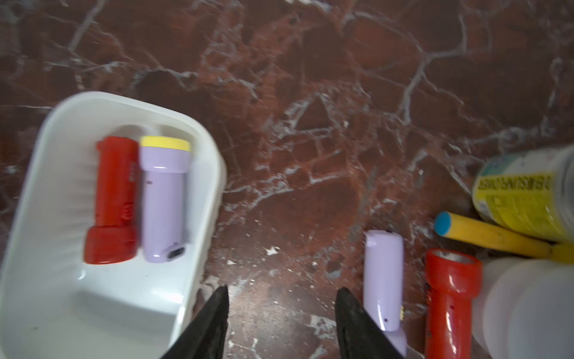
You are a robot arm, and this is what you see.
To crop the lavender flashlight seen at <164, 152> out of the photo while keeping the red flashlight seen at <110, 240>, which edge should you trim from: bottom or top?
Top.
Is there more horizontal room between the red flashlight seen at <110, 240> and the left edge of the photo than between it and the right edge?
No.
